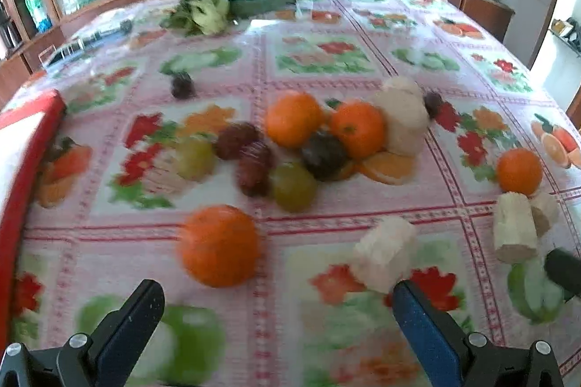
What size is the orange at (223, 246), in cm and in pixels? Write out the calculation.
Real size ~ 3.5 cm
Edge pixels: (177, 246), (260, 246)
Apparent size = 260 - 177 = 83 px
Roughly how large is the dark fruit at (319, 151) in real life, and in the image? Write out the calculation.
Real size ~ 2.3 cm
Edge pixels: (307, 139), (339, 171)
Apparent size = sqrt((339 - 307)**2 + (171 - 139)**2) = 45 px
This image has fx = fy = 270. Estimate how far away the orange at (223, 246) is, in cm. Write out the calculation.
Distance = focal length * real size / apparent size = 270 * 3.5 / 83 = 11.4 cm
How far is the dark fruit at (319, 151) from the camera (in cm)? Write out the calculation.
Distance = focal length * real size / apparent size = 270 * 2.3 / 45 = 13.8 cm
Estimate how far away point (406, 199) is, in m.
0.145
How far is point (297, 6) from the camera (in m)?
0.328
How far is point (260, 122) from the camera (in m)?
0.182
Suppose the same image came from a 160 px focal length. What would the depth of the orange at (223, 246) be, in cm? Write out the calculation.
Distance = focal length * real size / apparent size = 160 * 3.5 / 83 = 6.7 cm
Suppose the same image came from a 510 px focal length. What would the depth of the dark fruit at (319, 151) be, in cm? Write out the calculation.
Distance = focal length * real size / apparent size = 510 * 2.3 / 45 = 26.1 cm
